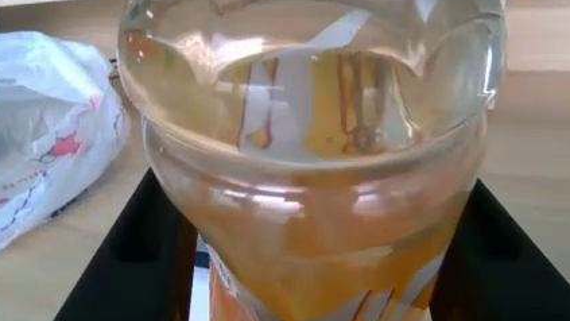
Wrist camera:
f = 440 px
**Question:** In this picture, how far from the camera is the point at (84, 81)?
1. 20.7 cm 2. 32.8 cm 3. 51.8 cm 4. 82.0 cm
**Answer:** 3

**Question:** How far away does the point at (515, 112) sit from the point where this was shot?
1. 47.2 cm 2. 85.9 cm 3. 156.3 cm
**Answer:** 1

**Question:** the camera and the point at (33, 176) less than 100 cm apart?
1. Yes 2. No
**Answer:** 1

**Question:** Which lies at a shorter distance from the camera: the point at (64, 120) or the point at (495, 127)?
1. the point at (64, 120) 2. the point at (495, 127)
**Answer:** 2

